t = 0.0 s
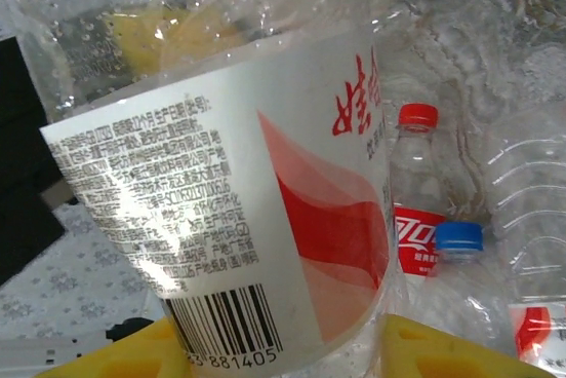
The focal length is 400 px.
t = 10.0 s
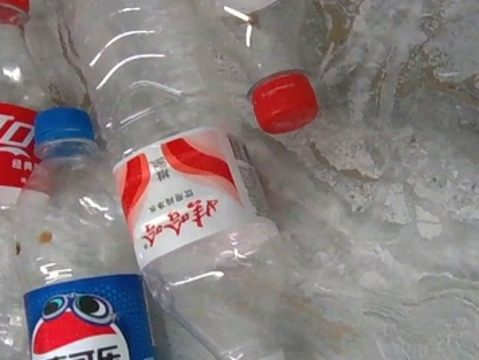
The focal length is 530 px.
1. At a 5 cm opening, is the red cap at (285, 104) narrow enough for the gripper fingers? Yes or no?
Yes.
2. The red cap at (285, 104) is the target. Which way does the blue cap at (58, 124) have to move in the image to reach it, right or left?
Right.
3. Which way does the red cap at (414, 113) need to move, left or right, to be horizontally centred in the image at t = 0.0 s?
Left.
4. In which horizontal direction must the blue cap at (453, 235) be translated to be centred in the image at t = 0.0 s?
Left.
